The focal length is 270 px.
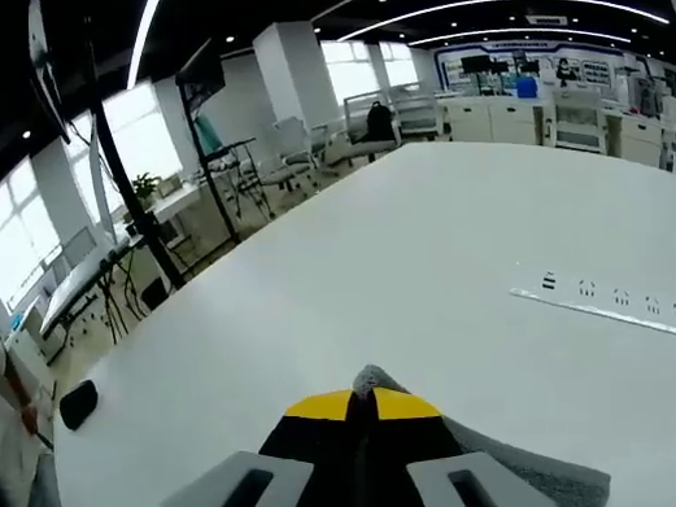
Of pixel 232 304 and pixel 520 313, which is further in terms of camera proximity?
pixel 232 304

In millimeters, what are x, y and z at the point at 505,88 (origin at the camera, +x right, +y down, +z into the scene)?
(3201, -3309, 3918)

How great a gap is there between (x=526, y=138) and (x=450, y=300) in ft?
7.588

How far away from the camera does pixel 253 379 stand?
0.223 meters

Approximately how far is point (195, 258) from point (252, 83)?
3.420 metres

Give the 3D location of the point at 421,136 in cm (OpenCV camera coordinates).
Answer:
(76.8, -111.5, 234.7)

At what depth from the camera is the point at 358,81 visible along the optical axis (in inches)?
193.49

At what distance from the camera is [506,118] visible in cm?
177.0

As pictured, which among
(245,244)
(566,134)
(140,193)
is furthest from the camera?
(140,193)

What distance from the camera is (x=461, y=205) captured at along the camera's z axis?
386 millimetres

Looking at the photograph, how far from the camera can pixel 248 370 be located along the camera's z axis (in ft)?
0.767

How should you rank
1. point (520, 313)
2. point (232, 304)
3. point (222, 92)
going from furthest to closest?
point (222, 92), point (232, 304), point (520, 313)

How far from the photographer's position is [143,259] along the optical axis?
1658 mm

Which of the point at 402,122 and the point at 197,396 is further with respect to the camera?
the point at 402,122

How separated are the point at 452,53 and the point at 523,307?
7.299 m

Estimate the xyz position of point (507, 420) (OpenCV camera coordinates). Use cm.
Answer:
(10.8, 10.7, 12.7)

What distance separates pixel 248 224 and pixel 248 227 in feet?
0.197

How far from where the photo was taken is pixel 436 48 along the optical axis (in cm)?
508.8

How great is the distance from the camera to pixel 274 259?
0.405m

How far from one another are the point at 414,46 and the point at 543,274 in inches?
300.24

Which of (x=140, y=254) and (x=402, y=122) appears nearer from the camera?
(x=140, y=254)

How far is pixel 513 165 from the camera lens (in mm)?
477

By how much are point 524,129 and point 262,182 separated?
249.8cm
